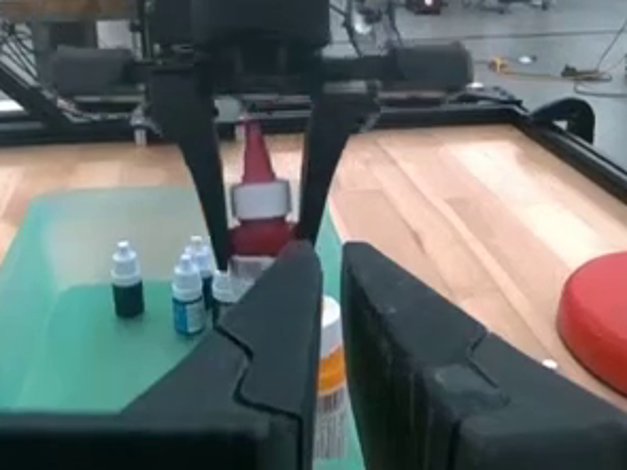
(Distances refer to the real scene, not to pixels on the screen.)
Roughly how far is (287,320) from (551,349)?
36.8cm

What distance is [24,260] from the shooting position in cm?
38.9

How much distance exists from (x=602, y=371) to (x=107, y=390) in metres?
0.270

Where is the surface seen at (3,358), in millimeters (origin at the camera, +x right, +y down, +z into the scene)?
(-158, 62, 343)

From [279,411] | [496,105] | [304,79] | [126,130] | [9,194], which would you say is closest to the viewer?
[279,411]

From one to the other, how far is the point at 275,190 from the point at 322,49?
63mm

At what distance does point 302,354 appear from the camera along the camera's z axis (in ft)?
0.238

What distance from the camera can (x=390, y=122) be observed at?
795 millimetres

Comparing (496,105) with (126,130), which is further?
(496,105)

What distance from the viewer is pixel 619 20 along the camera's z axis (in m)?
4.385

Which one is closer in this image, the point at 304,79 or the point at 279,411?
the point at 279,411

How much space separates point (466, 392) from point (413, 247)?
18.32 inches

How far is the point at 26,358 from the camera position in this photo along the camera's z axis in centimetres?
37.9

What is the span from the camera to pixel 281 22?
27.0 centimetres

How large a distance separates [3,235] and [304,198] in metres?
0.333

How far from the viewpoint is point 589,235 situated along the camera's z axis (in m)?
0.552

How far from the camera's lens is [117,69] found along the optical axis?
0.283 meters

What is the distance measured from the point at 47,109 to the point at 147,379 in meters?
0.453

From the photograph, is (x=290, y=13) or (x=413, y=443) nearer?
(x=413, y=443)

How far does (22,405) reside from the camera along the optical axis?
1.171ft

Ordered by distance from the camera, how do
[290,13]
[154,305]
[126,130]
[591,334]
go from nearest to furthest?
[290,13]
[591,334]
[154,305]
[126,130]

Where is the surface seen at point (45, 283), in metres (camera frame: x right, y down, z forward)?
(-0.171, 0.031, 0.429)

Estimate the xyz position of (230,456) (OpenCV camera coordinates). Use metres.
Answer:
(-0.004, 0.011, 0.035)
